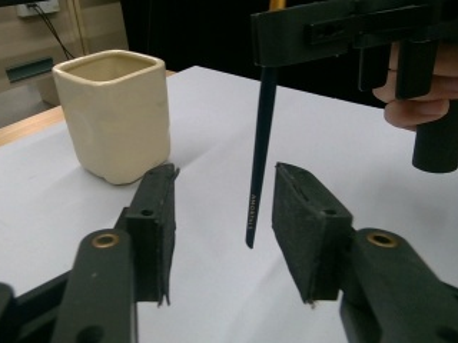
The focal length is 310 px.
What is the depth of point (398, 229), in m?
0.256
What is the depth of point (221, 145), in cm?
37.1
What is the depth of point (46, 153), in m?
0.363
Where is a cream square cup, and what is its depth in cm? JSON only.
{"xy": [112, 89], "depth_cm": 24.6}
